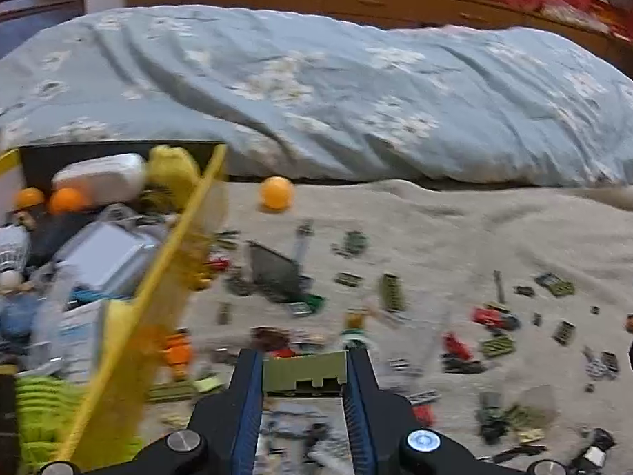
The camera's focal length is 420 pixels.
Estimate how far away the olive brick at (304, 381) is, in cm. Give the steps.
Real span ≈ 1.2 cm
Endpoints: (303, 354), (305, 398)
Span in pixels = √((305 - 303)² + (398 - 354)²) = 44 px
Depth = focal length × real span / span in pixels = 420 × 1.2 / 44 = 11.5 cm
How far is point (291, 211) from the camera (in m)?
0.521
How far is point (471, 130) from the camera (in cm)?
59.3
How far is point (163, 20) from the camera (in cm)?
79.3
